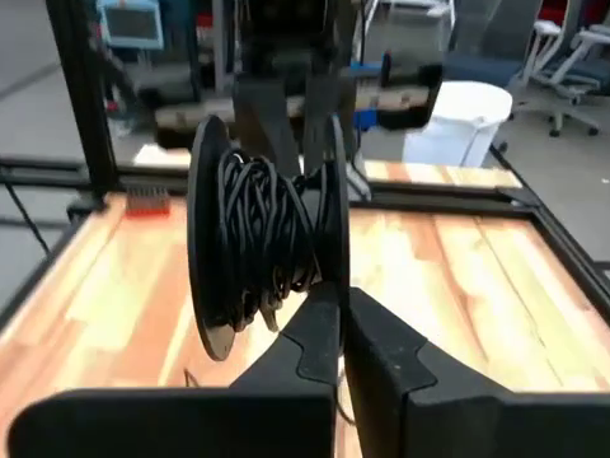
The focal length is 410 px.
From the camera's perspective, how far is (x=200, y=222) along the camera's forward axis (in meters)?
0.107

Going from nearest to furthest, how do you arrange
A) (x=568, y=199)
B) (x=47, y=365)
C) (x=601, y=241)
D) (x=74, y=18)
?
(x=47, y=365) → (x=74, y=18) → (x=601, y=241) → (x=568, y=199)

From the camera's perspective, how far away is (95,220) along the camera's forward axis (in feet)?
2.023

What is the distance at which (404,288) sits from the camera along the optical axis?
0.549 m

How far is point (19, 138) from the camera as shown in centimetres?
236.6

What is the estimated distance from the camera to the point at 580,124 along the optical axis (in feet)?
10.934

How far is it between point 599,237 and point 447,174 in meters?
1.693

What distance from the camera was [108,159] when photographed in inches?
25.45

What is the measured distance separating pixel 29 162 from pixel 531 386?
2.702ft

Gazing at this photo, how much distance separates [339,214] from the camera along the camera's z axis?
0.106 metres

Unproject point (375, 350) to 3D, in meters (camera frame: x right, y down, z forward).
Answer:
(0.012, 0.021, 0.071)

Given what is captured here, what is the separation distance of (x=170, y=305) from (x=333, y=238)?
42.9 centimetres

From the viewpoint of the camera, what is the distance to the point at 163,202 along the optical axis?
0.647 meters

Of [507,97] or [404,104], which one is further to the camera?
[507,97]

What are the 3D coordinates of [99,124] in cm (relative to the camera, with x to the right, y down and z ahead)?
(-30.6, -15.6, 60.8)

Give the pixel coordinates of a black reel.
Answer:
(268, 242)

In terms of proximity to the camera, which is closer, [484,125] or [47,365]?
[47,365]

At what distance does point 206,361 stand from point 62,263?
0.844 ft
